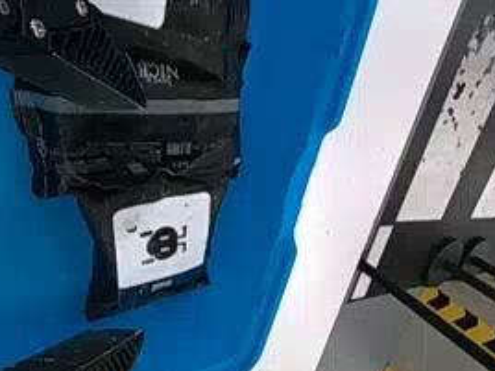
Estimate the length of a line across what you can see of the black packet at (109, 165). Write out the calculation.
Real size ≈ 11.8 cm
Edges: (33, 184), (236, 134)
Size in pixels = √((236 − 33)² + (184 − 134)²) = 209 px
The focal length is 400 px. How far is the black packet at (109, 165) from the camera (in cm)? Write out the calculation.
Distance = focal length × real size ÷ size in pixels = 400 × 11.8 ÷ 209 = 22.6 cm
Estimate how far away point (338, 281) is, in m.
0.461
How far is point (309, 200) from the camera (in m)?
0.369
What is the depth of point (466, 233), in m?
2.428
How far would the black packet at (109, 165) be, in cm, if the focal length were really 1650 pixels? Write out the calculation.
Distance = focal length × real size ÷ size in pixels = 1650 × 11.8 ÷ 209 = 93.2 cm
